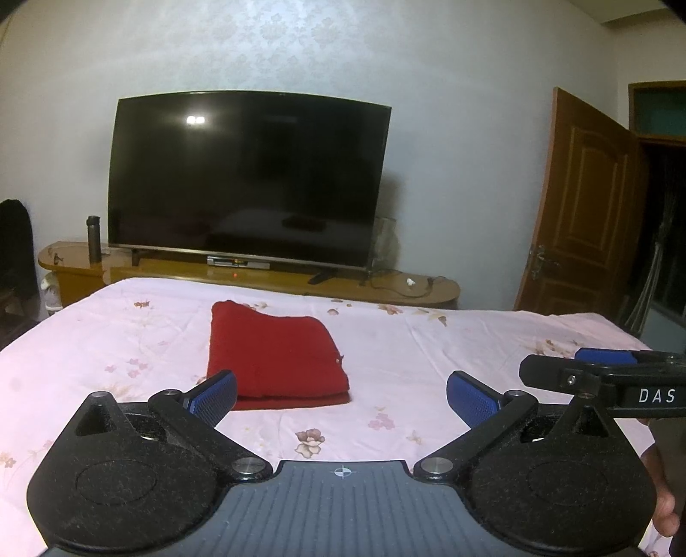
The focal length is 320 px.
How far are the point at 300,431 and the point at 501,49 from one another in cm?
203.2

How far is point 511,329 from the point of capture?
894 mm

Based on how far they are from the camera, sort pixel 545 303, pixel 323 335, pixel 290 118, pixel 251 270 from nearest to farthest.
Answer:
pixel 323 335
pixel 290 118
pixel 251 270
pixel 545 303

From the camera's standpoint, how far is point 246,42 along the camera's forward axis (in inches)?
46.77

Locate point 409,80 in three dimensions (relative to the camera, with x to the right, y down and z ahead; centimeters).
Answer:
(33.2, -108.9, 134.7)

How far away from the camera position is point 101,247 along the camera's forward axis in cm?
123.2

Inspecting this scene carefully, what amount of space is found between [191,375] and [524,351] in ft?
2.584

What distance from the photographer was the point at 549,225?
1.531 metres

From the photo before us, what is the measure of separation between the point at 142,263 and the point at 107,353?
89.8cm

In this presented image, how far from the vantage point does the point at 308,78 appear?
130.3 centimetres

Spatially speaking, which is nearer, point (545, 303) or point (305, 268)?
point (305, 268)

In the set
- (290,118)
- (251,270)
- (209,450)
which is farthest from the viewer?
(251,270)

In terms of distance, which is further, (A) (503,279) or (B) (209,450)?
(A) (503,279)

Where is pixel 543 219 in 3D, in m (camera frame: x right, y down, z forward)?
(1.115, -0.419, 1.521)

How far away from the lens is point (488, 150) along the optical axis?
59.42 inches

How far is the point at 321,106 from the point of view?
1.109 metres

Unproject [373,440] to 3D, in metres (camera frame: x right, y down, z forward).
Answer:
(0.039, 0.200, 0.407)

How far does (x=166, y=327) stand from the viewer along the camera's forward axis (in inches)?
23.40

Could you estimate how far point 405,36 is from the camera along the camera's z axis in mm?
1243

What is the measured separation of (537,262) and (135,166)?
6.930ft

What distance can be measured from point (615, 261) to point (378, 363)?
216.9cm

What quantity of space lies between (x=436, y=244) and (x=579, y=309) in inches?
44.91

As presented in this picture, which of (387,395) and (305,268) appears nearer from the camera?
(387,395)
